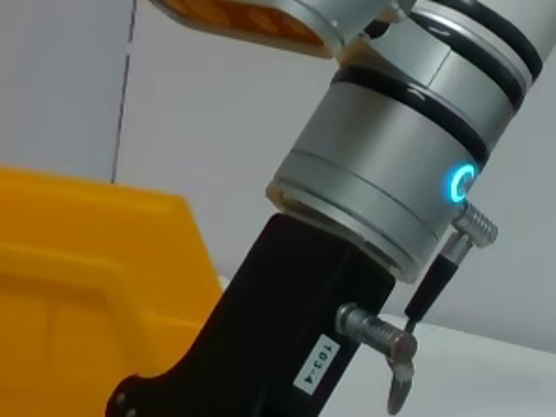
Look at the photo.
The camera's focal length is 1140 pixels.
3D dist the spot at (128, 348) to the spot at (233, 365)	105 mm
depth of the spot at (386, 126)	343 mm
dist the spot at (23, 341) to the spot at (386, 126)	181 mm
camera depth of the spot at (233, 217)	877 mm
the spot at (128, 348) or the spot at (146, 270) in front	The spot at (128, 348)
depth of the spot at (23, 341)	442 mm
